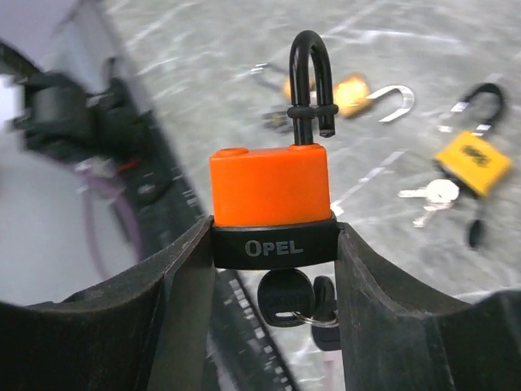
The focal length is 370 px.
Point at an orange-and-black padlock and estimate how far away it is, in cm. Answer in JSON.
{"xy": [275, 231], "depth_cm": 12.9}
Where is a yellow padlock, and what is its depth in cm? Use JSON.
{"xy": [470, 159], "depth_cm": 28.8}
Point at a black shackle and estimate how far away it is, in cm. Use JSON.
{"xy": [308, 45], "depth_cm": 13.0}
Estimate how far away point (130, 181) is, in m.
0.500
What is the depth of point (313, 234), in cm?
13.0
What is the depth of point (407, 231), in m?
0.331
